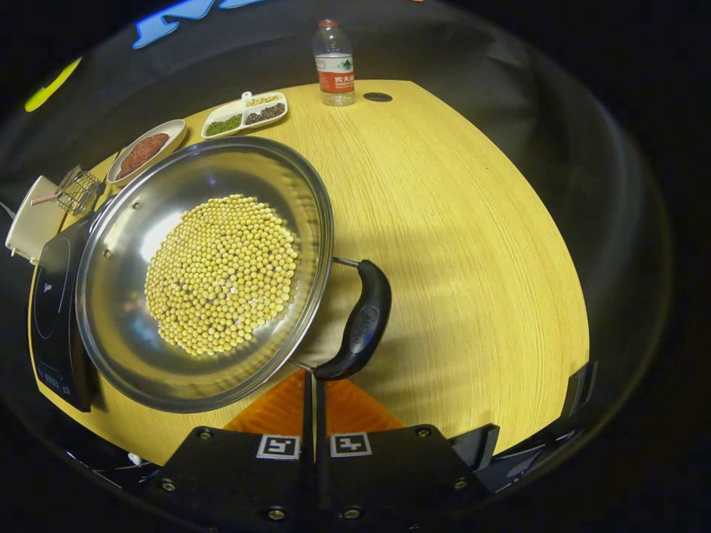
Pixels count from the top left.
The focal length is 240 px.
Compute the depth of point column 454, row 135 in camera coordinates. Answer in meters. 0.31 m.
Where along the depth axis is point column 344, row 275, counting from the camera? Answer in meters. 0.21 m.
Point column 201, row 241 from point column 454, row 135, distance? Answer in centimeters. 39 cm.
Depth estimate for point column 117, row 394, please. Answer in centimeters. 14 cm.
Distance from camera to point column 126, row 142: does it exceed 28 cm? Yes.
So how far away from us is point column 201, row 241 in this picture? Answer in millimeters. 204 mm.
